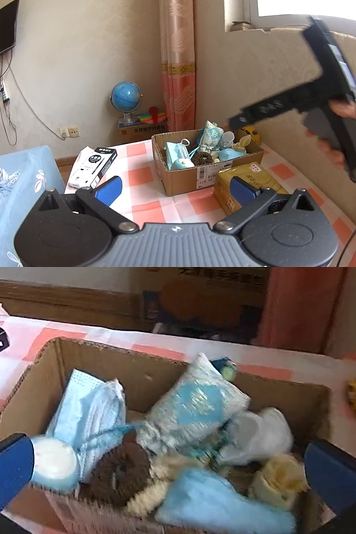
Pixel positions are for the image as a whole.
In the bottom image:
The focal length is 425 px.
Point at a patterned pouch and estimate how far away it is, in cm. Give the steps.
Position in the image: (197, 402)
Edges: (153, 454), (225, 379)
Apparent span = √((225 - 153)² + (454 - 379)²) = 104 px
Real span ≈ 7.3 cm
Distance = focal length × real span / apparent span = 425 × 7.3 / 104 = 29.8 cm
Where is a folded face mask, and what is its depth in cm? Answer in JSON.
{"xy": [90, 402], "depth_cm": 32.0}
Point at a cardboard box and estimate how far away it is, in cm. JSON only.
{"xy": [161, 532], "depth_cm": 22.5}
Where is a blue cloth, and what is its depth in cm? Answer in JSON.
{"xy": [219, 501], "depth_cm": 24.5}
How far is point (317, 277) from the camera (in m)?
0.788
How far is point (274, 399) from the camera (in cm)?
31.8
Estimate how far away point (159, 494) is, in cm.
26.4
